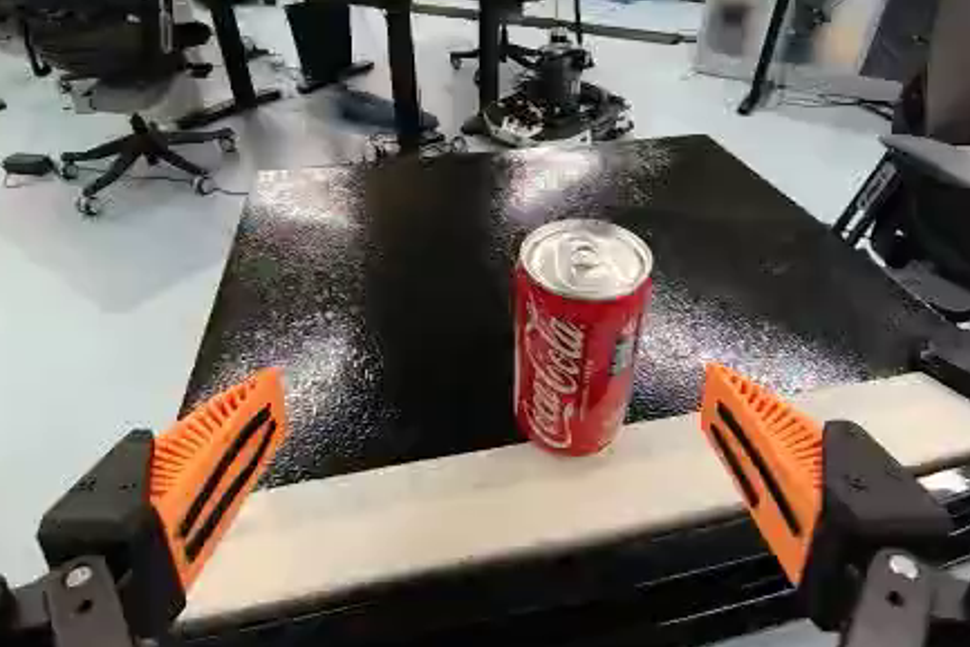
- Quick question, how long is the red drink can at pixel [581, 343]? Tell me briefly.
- The estimate for the length of the red drink can at pixel [581, 343] is 0.111 m.
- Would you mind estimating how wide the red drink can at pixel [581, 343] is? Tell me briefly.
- To fit around the red drink can at pixel [581, 343], the fingers should spread 0.053 m.
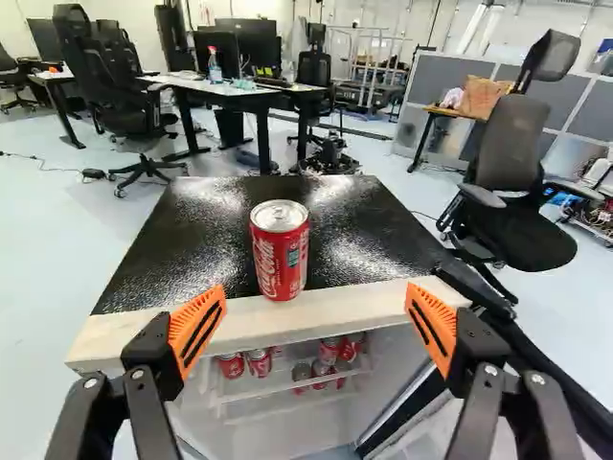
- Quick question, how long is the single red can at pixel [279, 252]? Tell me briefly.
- The estimate for the length of the single red can at pixel [279, 252] is 0.112 m.
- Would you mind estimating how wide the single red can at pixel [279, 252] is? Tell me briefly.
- To fit around the single red can at pixel [279, 252], the fingers should spread 0.056 m.
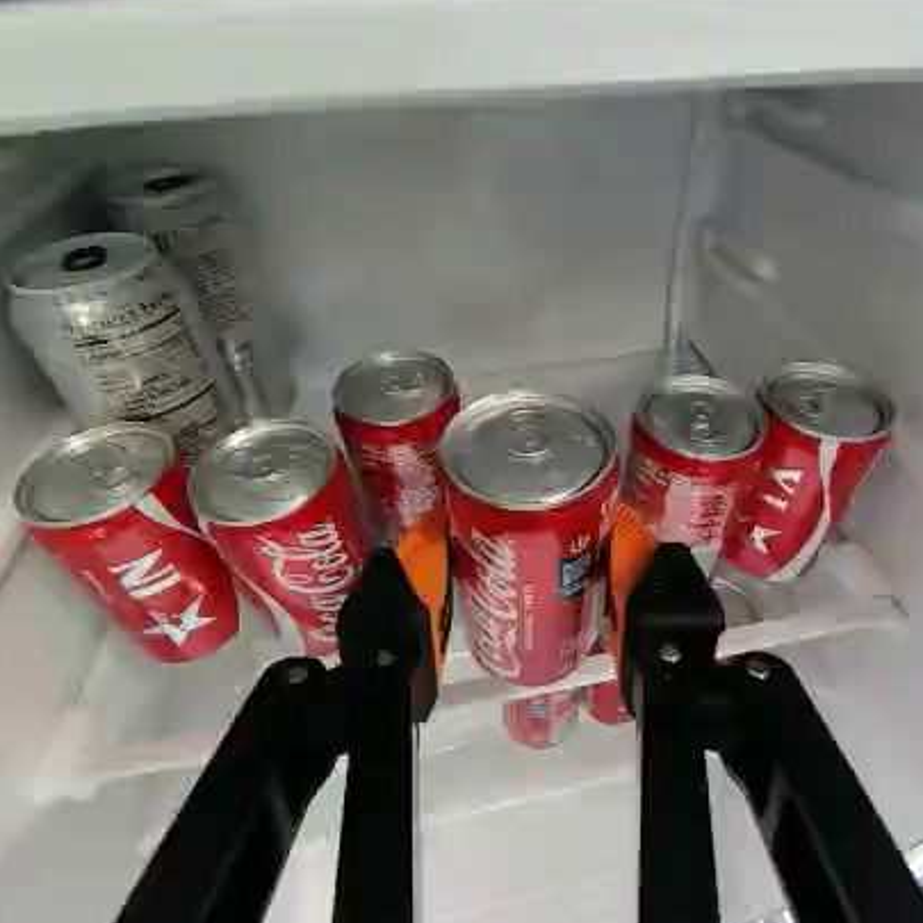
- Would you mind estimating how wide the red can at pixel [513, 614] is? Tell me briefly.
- To fit around the red can at pixel [513, 614], the fingers should spread 0.046 m.
